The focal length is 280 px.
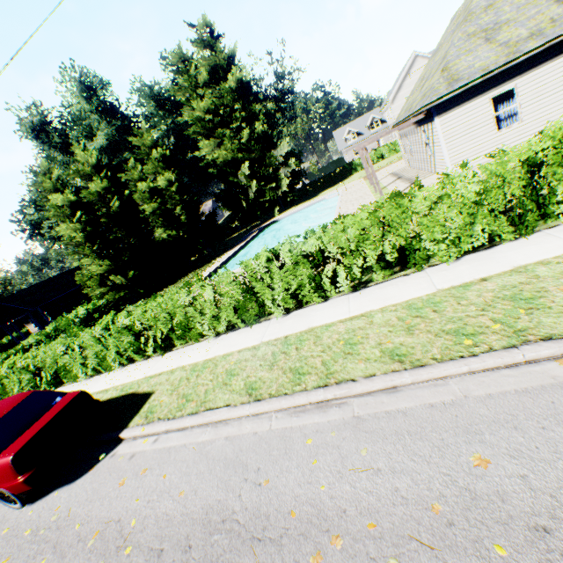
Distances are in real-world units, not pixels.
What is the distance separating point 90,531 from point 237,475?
245cm

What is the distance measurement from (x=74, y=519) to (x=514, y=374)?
22.2ft

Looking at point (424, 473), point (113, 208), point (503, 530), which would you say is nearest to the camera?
point (503, 530)

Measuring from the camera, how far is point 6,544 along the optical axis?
4.70m

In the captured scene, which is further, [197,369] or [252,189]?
[252,189]

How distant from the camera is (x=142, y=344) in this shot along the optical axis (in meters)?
9.26

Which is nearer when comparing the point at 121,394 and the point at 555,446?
the point at 555,446

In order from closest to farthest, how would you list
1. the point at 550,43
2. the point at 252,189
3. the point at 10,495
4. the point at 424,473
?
the point at 424,473
the point at 10,495
the point at 550,43
the point at 252,189

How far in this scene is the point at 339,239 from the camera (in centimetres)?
658

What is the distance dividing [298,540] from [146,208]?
106 feet

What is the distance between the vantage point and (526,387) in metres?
3.15

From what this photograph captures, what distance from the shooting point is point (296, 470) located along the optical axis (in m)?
3.51

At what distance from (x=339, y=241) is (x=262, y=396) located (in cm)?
376

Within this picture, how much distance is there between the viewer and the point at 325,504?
9.84ft

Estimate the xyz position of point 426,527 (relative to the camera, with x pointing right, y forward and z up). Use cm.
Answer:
(127, 246, -215)

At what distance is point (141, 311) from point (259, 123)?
3473 centimetres

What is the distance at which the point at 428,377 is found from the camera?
149 inches

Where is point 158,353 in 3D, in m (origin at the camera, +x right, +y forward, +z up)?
(-4.17, 9.55, -2.43)

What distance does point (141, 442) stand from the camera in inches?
219

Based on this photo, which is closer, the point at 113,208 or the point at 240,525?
the point at 240,525

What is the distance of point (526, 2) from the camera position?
12102mm

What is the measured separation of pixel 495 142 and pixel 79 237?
1043 inches

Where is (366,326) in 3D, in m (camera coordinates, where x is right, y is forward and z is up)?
(1.63, 5.40, -0.87)
